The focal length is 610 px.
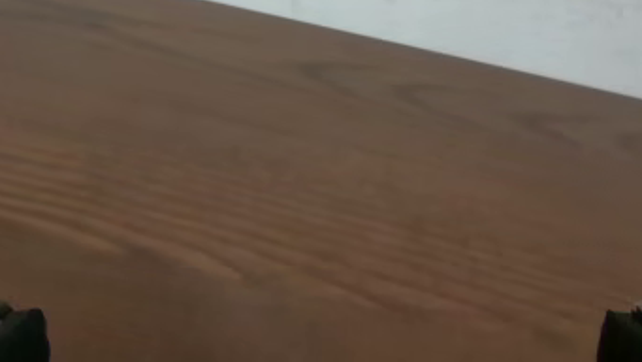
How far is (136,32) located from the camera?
1.713ft

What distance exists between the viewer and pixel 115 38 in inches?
19.93

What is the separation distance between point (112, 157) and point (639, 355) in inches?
13.53

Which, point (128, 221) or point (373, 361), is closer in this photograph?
point (373, 361)

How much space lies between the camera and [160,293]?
0.31 meters

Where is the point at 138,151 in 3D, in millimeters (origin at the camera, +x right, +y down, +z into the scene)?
(-117, -19, 394)

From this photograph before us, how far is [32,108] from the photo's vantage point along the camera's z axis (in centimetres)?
40.7

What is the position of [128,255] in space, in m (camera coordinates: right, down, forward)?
(-0.100, 0.038, 0.324)

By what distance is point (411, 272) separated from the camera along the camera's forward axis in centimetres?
35.5

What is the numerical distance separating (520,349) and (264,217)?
15.8 centimetres

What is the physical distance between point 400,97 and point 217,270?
26.0 centimetres

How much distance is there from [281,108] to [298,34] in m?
0.14

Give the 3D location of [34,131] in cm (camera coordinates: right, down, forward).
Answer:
(-18.3, -3.2, 38.9)

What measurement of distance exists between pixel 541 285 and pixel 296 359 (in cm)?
16.1

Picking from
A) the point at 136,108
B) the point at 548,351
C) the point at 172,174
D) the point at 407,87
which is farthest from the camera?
the point at 407,87

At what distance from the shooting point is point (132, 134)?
40.6cm

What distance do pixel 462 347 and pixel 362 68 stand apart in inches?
11.74

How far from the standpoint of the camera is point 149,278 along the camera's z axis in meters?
0.32

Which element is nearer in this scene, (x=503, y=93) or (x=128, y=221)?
(x=128, y=221)

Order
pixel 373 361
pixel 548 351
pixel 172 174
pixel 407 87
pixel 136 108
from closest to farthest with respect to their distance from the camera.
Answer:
pixel 373 361 → pixel 548 351 → pixel 172 174 → pixel 136 108 → pixel 407 87

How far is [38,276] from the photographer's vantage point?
0.30m

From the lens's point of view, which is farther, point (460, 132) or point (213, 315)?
point (460, 132)

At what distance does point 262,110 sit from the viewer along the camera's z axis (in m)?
0.46
